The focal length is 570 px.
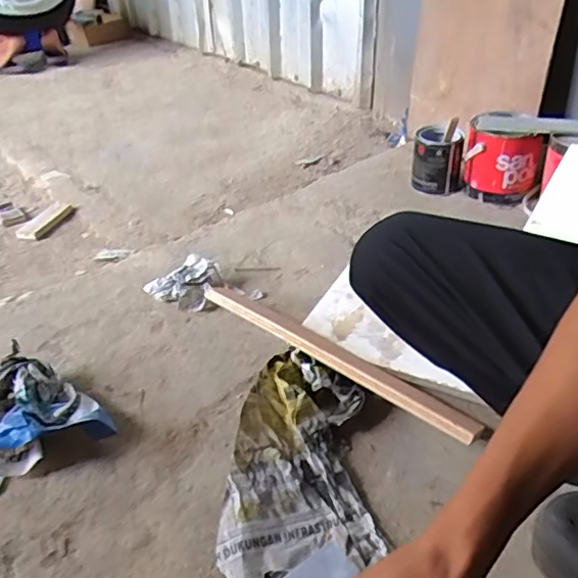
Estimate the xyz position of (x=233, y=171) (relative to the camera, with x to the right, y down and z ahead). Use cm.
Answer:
(-15.2, -32.3, 156.0)

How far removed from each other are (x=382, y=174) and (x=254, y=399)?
85.1 centimetres

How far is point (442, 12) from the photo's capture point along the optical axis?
1.45 meters

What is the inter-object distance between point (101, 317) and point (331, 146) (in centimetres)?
99.2

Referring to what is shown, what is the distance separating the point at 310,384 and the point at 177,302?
31.7 centimetres

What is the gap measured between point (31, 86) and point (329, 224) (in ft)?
5.47

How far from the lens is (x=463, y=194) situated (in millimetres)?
1299

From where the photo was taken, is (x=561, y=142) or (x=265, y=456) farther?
(x=561, y=142)

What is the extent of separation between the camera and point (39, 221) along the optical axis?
133.1 centimetres

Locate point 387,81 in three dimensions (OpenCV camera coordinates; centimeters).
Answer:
(32.0, -67.5, 185.0)

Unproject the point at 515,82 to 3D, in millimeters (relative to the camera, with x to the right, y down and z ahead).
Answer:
(527, -482, 1327)

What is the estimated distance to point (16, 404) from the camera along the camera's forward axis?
2.493 ft

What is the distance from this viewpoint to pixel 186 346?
0.91 meters

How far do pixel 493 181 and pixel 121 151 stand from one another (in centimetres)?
106.0

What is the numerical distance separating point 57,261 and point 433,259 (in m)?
0.89

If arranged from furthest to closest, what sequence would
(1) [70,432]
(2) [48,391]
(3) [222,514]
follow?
(2) [48,391], (1) [70,432], (3) [222,514]

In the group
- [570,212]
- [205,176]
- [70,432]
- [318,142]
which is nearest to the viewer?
[70,432]

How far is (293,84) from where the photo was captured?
2.24m

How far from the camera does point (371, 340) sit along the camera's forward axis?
86.9 centimetres

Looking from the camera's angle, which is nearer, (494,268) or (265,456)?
(494,268)

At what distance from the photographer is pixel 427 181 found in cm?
130.5

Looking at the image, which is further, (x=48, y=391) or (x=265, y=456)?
(x=48, y=391)

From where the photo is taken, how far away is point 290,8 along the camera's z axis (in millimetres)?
2193
